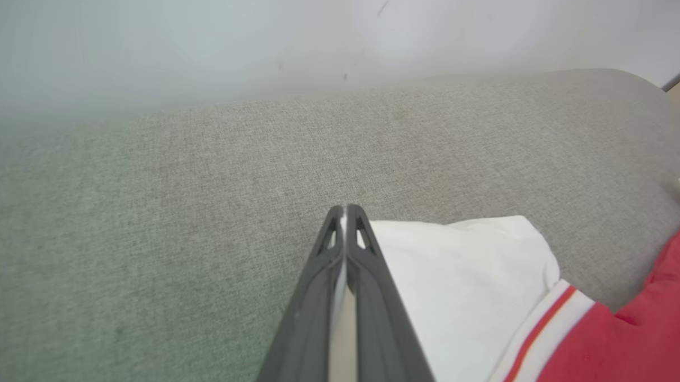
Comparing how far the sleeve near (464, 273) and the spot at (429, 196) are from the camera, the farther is the spot at (429, 196).
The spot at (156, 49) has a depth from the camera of 239 mm.
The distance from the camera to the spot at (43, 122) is 245 mm.
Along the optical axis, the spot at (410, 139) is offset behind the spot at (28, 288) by 93 mm.
